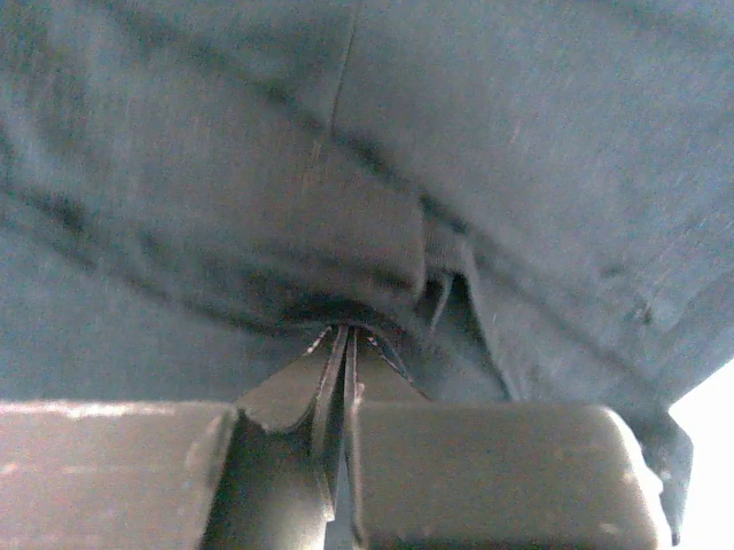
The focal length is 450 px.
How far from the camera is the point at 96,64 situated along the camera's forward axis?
0.363 feet

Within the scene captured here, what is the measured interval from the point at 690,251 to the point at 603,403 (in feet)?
0.21

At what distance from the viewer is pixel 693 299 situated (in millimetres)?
152

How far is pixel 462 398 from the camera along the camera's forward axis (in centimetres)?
16.2

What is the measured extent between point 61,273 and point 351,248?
0.09 m

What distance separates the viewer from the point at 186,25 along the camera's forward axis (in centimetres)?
10.7

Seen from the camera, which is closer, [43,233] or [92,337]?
[43,233]

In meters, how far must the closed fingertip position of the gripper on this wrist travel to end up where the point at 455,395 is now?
0.05

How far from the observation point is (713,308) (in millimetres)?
152

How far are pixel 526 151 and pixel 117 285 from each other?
132 mm

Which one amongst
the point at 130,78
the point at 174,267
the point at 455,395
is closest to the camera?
the point at 130,78

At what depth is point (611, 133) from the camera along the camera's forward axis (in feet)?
0.42

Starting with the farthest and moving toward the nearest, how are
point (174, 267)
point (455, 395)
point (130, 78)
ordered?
1. point (455, 395)
2. point (174, 267)
3. point (130, 78)

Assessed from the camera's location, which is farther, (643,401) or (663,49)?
(643,401)

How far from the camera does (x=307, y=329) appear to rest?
0.484 ft

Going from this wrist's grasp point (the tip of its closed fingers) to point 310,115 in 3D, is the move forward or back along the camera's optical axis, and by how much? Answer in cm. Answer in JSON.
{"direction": "back", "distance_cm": 2.8}

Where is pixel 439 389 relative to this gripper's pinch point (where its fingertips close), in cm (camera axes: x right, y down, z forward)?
(3.2, 2.1, 0.9)

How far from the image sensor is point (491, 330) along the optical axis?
150mm

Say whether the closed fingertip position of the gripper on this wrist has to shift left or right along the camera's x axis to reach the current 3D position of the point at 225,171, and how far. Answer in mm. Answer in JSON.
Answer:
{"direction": "left", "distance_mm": 33}

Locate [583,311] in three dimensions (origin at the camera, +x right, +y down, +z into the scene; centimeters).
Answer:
(7.4, 1.0, 15.4)

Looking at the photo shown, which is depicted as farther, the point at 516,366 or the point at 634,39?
the point at 516,366

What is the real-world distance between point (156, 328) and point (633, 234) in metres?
0.16

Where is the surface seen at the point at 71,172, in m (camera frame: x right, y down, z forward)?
(-0.080, -0.030, 0.121)

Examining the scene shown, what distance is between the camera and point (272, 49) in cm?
11.3

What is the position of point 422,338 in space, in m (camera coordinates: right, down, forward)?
(0.018, 0.019, 0.149)

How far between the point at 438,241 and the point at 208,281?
0.07 m
